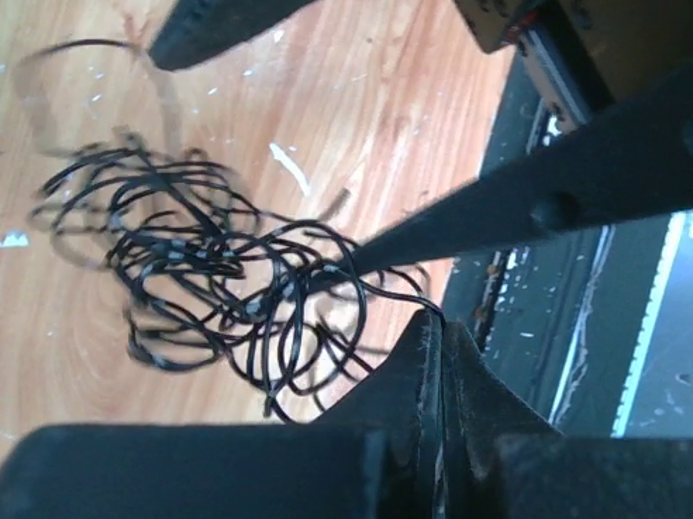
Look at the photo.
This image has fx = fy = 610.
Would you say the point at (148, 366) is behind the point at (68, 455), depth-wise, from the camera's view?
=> Yes.
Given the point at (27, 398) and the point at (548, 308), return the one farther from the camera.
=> The point at (548, 308).
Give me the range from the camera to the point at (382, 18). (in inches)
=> Approximately 13.8 inches.
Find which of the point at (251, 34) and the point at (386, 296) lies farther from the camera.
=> The point at (386, 296).
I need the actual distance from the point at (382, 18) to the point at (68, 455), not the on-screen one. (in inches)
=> Approximately 13.8 inches.
